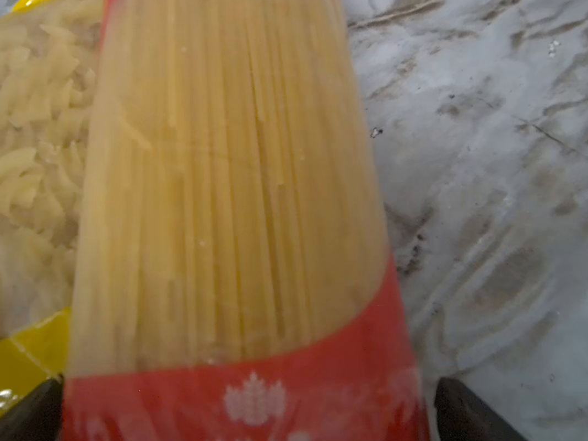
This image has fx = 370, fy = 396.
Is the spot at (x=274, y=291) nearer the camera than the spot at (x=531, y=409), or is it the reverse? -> The spot at (x=274, y=291)
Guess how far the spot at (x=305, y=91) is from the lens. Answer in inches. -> 3.8 inches
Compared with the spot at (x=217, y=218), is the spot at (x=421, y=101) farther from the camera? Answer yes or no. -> Yes
